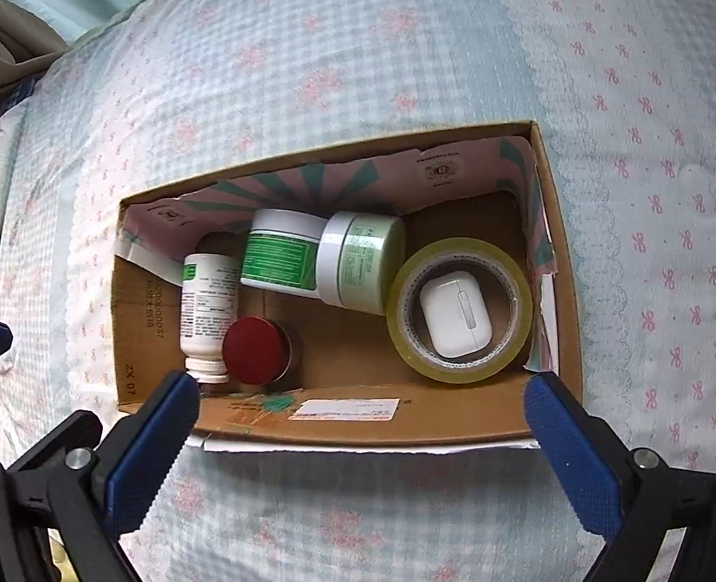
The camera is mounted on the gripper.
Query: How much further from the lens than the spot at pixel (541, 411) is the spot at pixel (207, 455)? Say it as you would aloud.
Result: Twenty-three centimetres.
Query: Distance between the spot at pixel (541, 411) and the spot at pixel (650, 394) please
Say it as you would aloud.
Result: Twenty-one centimetres.
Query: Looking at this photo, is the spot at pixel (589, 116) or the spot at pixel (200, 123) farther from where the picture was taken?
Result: The spot at pixel (200, 123).
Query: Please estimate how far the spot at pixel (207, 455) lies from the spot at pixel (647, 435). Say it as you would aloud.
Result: Thirty-eight centimetres.
